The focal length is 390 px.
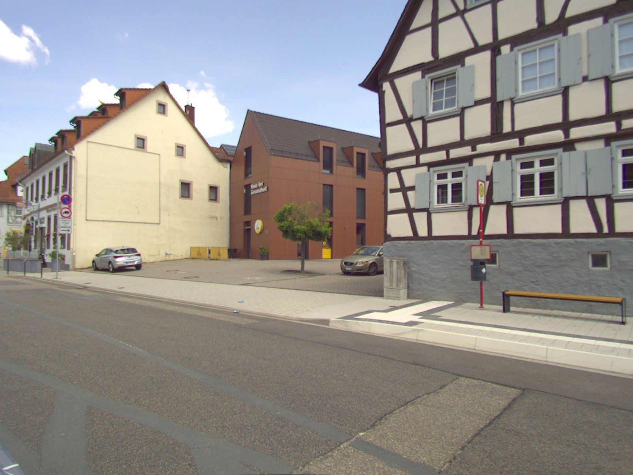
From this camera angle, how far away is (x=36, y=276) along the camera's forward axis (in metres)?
23.3

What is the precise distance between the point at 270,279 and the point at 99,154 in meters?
16.2

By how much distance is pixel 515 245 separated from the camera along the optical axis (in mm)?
9833

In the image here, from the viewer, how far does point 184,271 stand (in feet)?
79.7

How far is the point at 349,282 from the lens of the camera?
1810 cm

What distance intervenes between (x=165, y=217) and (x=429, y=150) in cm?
2361

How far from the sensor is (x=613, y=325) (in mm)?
7860

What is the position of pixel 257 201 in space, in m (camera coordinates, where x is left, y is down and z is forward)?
(4.50, -2.68, 29.81)

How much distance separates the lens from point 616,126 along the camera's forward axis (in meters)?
8.71

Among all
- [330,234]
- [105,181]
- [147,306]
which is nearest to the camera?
[147,306]

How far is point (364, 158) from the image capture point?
112 ft

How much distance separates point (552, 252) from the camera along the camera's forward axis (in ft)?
30.8

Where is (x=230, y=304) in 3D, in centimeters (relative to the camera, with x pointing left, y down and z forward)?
(266, 199, 1198)

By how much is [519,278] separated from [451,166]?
3.26 m

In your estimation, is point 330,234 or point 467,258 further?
point 330,234

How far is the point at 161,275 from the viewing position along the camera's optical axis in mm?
22503

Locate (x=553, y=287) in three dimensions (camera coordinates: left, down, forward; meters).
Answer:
(-5.41, 1.11, 9.43)

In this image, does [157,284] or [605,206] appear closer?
[605,206]

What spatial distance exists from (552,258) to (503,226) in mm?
1247

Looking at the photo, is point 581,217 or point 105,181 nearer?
point 581,217

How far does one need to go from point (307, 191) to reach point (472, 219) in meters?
20.6

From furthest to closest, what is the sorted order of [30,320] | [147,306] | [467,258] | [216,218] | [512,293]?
[216,218] → [147,306] → [467,258] → [512,293] → [30,320]

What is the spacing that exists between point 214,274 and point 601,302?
17.9 m
